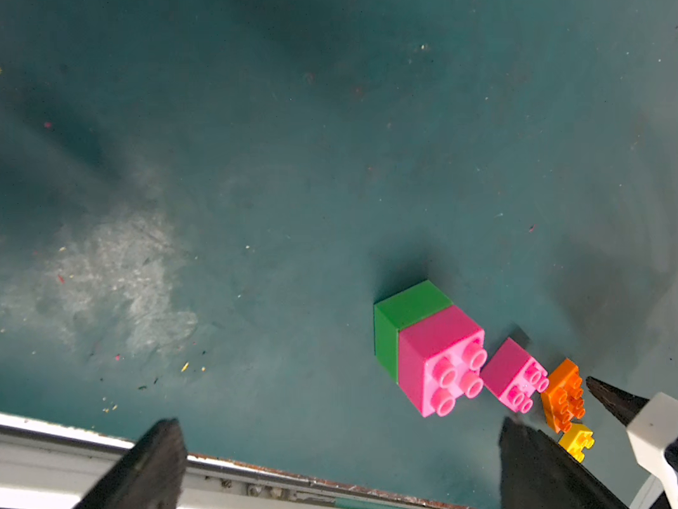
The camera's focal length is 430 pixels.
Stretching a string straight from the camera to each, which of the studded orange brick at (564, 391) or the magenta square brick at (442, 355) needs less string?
the magenta square brick
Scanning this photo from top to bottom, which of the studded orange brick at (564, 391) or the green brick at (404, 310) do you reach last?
the studded orange brick
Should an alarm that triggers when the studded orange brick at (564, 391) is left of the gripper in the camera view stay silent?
yes
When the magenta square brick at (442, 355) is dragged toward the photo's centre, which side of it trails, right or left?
right
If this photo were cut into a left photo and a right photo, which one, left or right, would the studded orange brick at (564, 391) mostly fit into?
right
